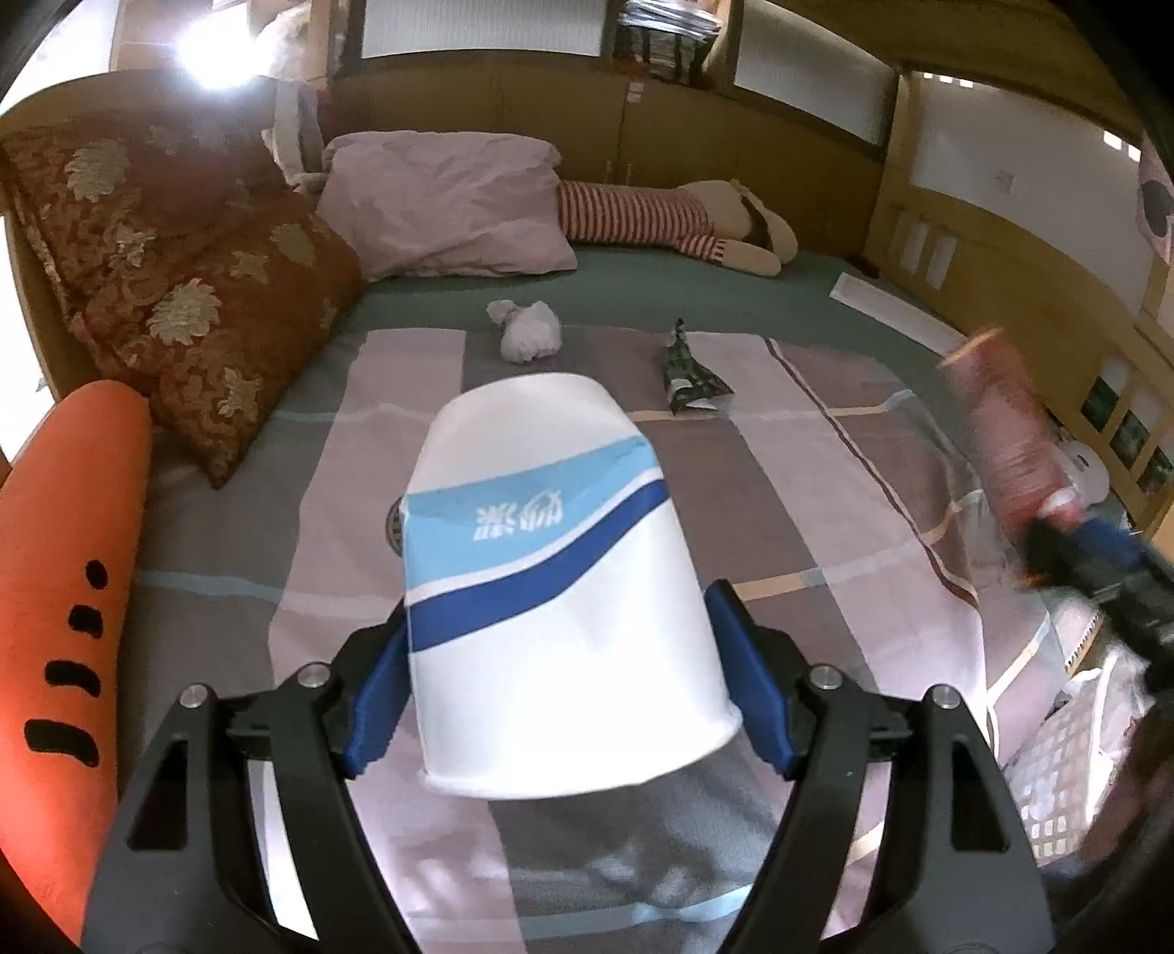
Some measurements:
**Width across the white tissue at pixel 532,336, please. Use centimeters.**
6.2 centimetres

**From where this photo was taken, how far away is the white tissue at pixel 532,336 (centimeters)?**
46.0 centimetres

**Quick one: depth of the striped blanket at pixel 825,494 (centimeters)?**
38.1 centimetres

